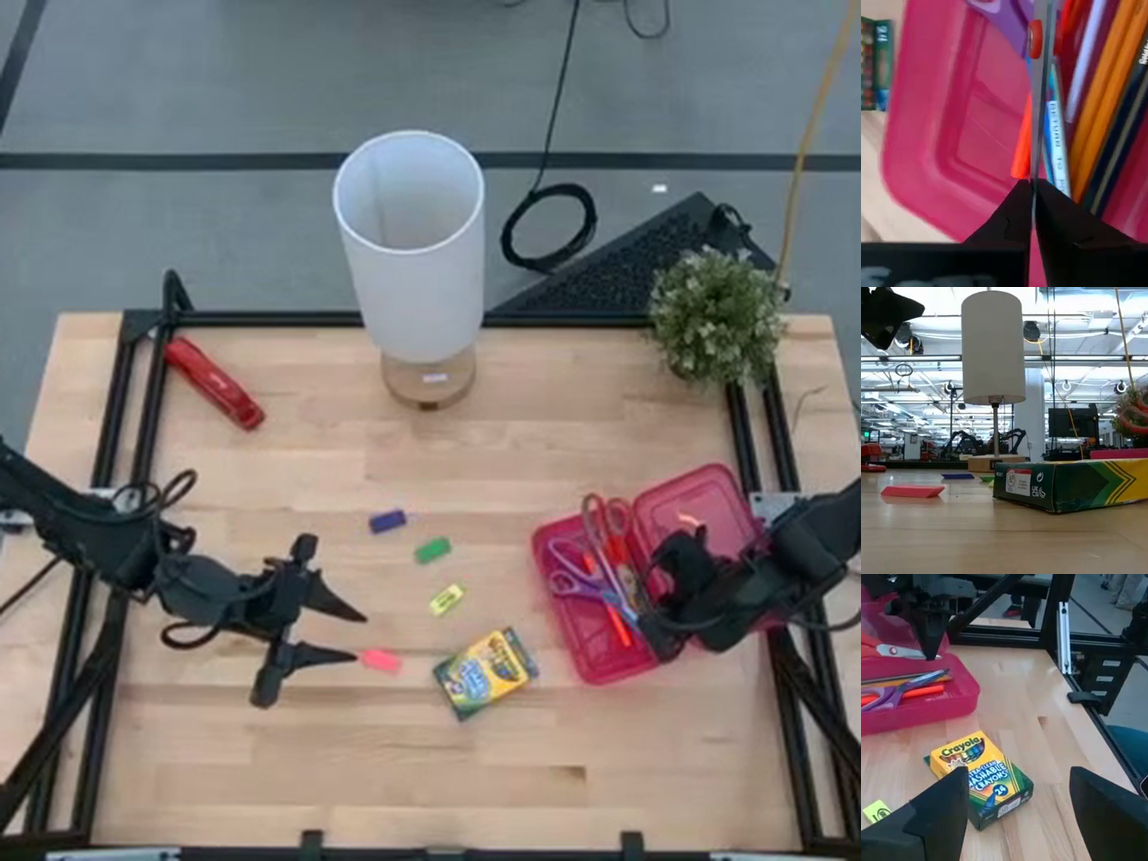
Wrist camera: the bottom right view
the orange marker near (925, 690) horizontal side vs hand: left
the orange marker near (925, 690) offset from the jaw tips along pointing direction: 33.2 centimetres
